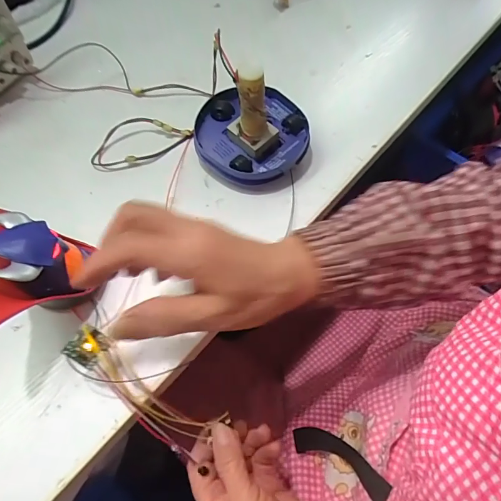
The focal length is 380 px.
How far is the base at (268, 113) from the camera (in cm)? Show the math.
Edges: (213, 95), (290, 170)
Physical span: about 10.0 cm
Span in the image = sqrt((290 - 213)^2 + (170 - 95)^2) = 107 px
Depth = focal length * physical span / span in the image = 380 * 10.0 / 107 = 35.5 cm
